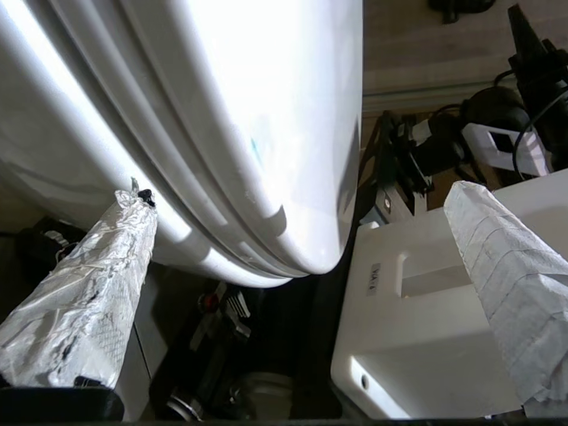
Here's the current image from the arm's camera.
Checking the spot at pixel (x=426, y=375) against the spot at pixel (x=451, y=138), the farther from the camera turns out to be the spot at pixel (x=451, y=138).
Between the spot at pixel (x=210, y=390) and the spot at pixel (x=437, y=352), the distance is 12 inches.
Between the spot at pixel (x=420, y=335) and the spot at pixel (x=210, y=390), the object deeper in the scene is the spot at pixel (x=210, y=390).
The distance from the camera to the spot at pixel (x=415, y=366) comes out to 12 inches.
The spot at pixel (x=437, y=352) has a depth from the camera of 11 inches.
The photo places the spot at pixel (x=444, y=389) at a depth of 12 inches.
